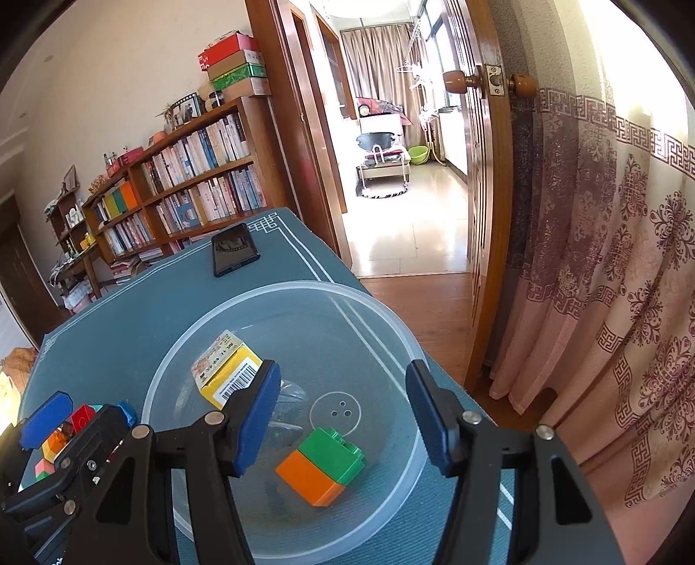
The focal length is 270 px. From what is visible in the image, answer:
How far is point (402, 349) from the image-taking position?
0.562 feet

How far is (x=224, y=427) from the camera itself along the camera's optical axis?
70 millimetres

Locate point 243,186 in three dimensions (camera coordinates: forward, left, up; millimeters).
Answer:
(1065, 444, 497)

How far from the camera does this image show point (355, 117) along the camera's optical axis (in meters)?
3.461

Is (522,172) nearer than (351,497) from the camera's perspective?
No

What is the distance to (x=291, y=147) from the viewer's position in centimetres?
107.4

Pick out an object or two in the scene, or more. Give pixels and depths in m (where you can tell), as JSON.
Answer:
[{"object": "patterned curtain", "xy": [608, 260]}, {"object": "yellow-and-white medicine box", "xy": [226, 369], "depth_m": 0.151}, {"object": "green-and-orange block", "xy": [324, 463], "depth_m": 0.124}, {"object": "clear plastic bowl", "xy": [390, 330]}, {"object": "black phone", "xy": [232, 249], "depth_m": 0.414}]

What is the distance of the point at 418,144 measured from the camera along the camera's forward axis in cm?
386.8

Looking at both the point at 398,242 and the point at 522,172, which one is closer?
the point at 522,172

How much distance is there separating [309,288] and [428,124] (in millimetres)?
4469

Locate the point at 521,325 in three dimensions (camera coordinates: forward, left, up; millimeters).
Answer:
(544, -436, -68)

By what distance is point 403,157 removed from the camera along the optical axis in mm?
2699

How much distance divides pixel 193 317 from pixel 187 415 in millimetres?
148

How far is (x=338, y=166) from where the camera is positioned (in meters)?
2.108

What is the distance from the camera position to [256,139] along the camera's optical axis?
88.8 centimetres

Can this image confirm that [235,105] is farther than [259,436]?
Yes

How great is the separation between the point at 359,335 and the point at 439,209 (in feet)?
7.922

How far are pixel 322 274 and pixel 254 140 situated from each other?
87.6 centimetres
